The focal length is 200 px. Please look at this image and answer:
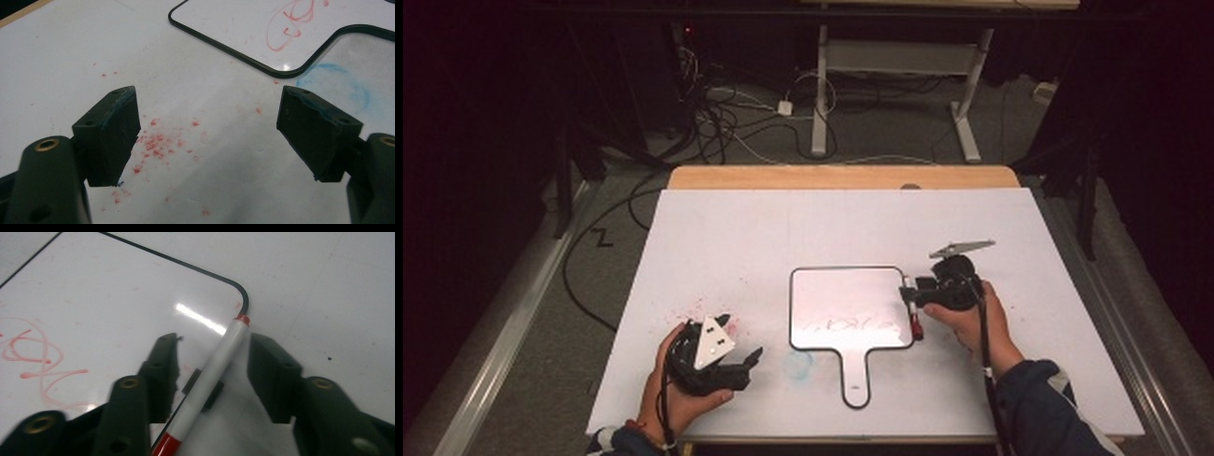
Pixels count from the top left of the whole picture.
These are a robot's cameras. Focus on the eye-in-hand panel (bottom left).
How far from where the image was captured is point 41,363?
14.3 cm

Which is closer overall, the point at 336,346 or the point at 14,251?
the point at 336,346

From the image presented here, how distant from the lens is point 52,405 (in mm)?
129

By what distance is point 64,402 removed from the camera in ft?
0.420

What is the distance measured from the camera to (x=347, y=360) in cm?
11.4

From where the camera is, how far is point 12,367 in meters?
0.145

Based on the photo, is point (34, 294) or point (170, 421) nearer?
point (170, 421)

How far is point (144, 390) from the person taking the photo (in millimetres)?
65

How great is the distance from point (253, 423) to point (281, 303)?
3.11 inches

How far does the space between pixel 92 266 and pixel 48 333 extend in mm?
68

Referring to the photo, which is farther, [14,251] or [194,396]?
[14,251]

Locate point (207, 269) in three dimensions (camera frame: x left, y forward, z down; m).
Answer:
(-0.008, 0.156, -0.057)

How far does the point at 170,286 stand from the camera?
6.02 inches

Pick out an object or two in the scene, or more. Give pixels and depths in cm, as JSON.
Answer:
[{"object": "marker", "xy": [210, 381], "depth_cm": 11.1}]

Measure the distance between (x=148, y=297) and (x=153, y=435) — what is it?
94mm

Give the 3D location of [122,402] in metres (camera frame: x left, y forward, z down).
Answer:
(0.022, 0.059, 0.017)

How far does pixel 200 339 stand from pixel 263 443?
6.9 centimetres

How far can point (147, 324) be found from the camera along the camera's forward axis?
14.2 centimetres
